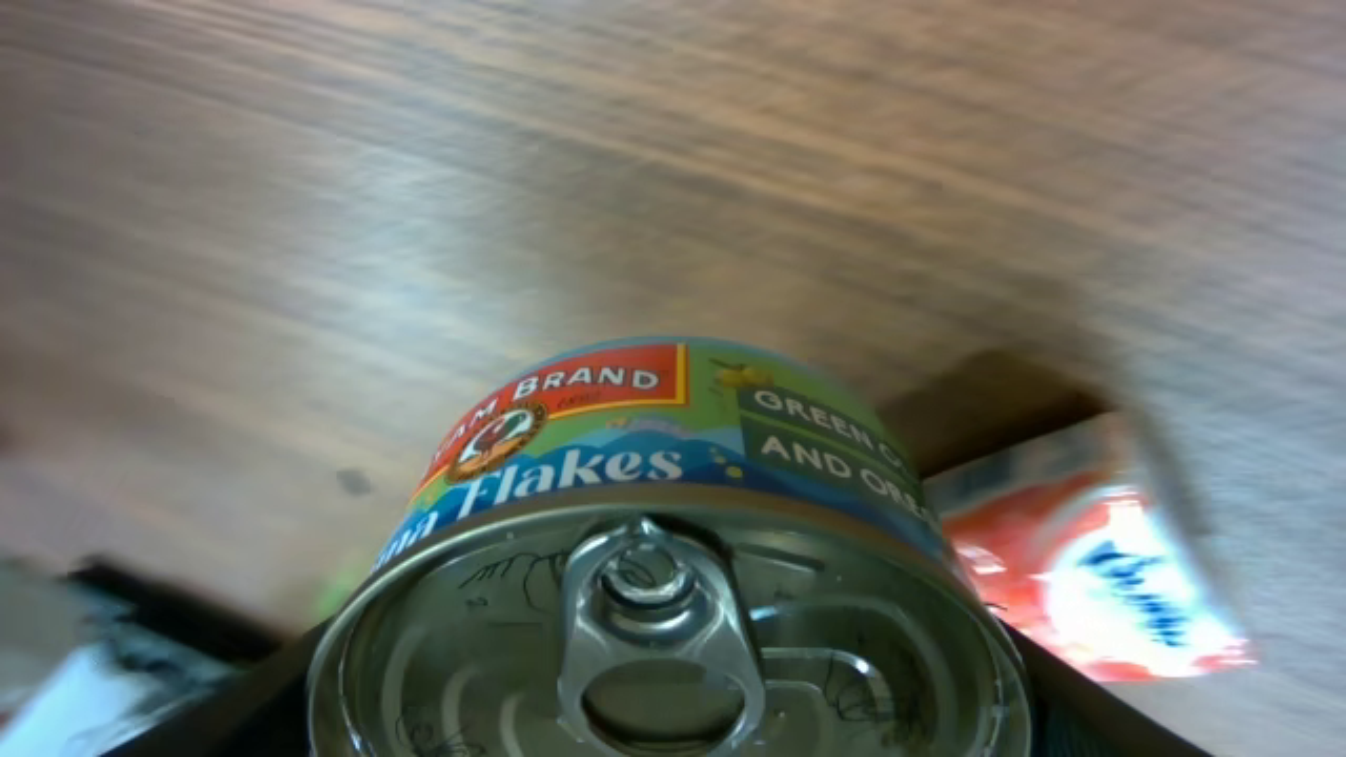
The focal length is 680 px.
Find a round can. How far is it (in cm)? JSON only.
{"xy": [665, 585], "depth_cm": 6.7}
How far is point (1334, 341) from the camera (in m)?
0.12
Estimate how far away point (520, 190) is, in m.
0.15
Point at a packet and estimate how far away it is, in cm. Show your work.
Pixel: (1073, 554)
Edge pixels: (1017, 443), (1146, 680)
Size in pixels = √((1146 - 1017)² + (680 - 443)²) = 270 px
Real size ≈ 5.2 cm
Depth = focal length · real size / size in pixels = 680 · 5.2 / 270 = 13.1 cm
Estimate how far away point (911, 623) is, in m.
0.07
